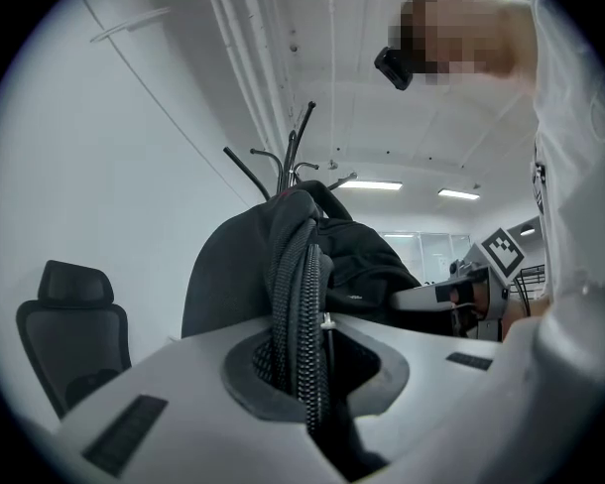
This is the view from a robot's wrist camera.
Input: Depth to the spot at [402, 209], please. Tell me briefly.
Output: The spot at [402, 209] sits about 3.59 metres away.
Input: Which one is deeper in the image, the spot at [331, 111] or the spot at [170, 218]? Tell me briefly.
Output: the spot at [331, 111]
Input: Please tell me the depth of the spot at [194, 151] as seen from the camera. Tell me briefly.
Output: About 1.04 metres from the camera.
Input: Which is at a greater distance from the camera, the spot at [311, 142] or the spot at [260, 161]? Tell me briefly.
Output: The spot at [311, 142] is further.
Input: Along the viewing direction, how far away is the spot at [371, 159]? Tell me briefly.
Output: Around 2.84 metres.
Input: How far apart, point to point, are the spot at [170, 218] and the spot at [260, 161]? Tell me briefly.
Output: Somewhere around 1.69 metres.
